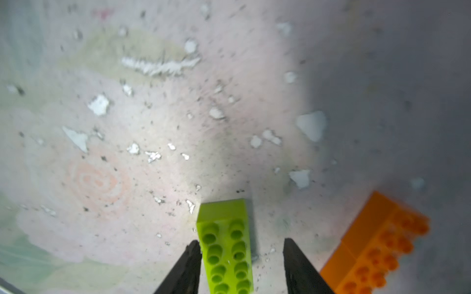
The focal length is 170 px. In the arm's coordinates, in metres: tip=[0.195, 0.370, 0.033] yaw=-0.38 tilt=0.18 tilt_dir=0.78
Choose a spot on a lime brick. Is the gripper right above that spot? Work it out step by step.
Lime brick: at (227, 244)
Going straight down, the gripper lands at: (238, 242)
Gap right in the picture ≈ -0.007 m
Gap up in the picture ≈ -0.003 m
Picture right, in the arm's axes = (cos(yaw), sin(yaw)) = (cos(-0.38), sin(-0.38)) = (0.929, -0.371)
Picture up, in the arm's axes = (-sin(yaw), cos(yaw)) = (0.371, 0.929)
Move = gap right × picture right + gap up × picture up = -0.007 × (0.929, -0.371) + (-0.003) × (0.371, 0.929) = (-0.008, 0.000) m
New position = tip + move = (0.195, 0.370) + (-0.008, 0.000) = (0.187, 0.370) m
Distance to move = √((-0.008)² + 0.000²) = 0.008 m
Lined up (within 0.02 m)? 0.008 < 0.02, so yes
